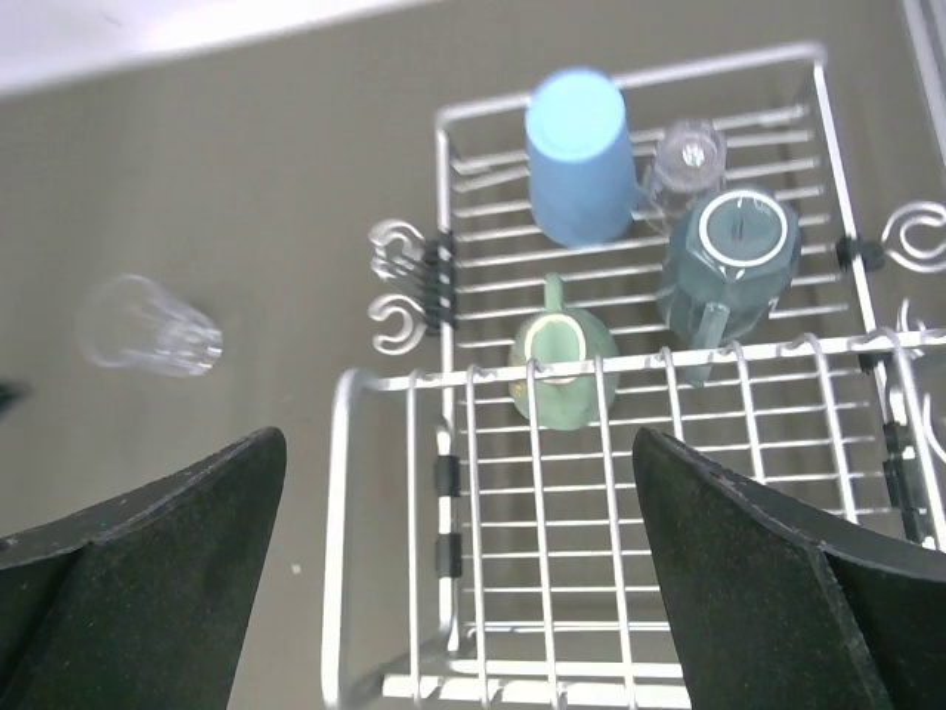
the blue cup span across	3 inches.
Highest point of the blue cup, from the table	7 inches.
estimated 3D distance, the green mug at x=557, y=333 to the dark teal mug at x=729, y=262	5 inches.
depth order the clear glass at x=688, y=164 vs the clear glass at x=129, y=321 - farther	The clear glass at x=129, y=321.
